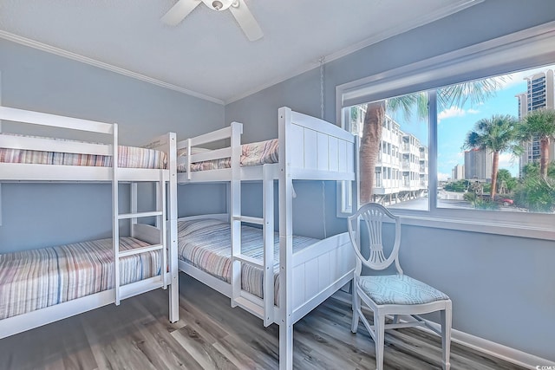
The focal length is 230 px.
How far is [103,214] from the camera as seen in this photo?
2.65 metres

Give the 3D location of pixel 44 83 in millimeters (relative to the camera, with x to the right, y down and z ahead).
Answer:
(-2289, -998, 2297)

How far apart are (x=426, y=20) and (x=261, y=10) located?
1337 mm

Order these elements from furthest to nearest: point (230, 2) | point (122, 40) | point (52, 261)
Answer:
1. point (122, 40)
2. point (52, 261)
3. point (230, 2)

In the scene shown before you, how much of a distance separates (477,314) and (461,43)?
6.70 ft

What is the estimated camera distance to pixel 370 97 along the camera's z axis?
7.54 feet

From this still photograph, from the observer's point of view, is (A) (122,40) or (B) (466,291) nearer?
(B) (466,291)

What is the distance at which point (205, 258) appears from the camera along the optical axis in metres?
2.00

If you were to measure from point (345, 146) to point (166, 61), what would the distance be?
214 centimetres

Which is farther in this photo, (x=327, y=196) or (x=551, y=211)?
(x=327, y=196)

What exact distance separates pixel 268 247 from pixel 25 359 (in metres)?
1.86

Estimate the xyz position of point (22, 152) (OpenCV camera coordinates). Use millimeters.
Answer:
(-1567, -202, 1434)

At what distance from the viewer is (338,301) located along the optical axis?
2.43m

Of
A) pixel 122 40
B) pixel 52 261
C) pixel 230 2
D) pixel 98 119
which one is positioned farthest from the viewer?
pixel 98 119

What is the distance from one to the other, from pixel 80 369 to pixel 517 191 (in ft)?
10.6

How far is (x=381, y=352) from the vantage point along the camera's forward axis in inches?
56.1

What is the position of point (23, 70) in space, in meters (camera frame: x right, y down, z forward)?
(-2.38, -1.07, 2.19)

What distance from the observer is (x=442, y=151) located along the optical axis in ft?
6.46

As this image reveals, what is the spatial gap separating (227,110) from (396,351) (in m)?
3.61

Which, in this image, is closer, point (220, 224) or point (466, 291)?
point (466, 291)

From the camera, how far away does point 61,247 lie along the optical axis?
224 cm

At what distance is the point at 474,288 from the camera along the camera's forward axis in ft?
5.74

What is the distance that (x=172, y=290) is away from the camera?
207 centimetres
